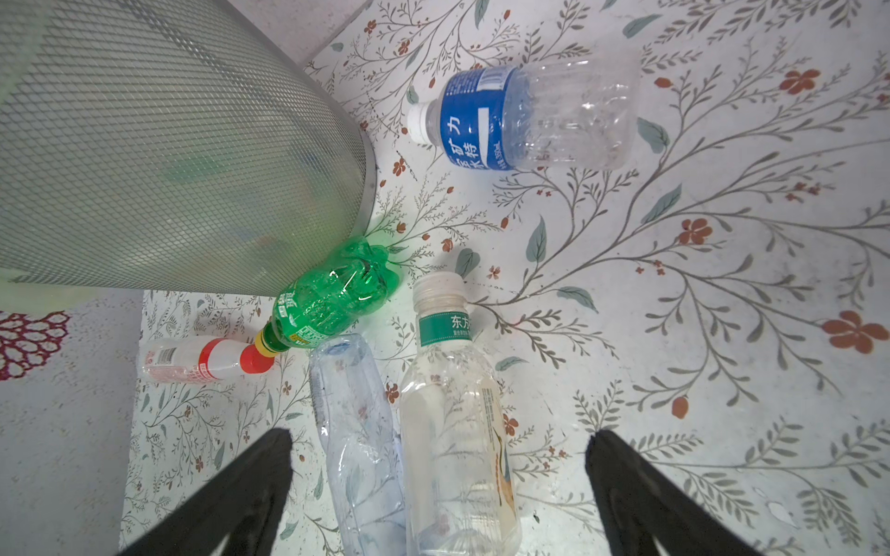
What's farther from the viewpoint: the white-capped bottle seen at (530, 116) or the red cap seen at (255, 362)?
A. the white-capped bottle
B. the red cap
B

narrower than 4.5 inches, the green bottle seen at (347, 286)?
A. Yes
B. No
A

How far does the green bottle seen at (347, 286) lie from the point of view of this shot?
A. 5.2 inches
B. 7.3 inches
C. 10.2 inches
C

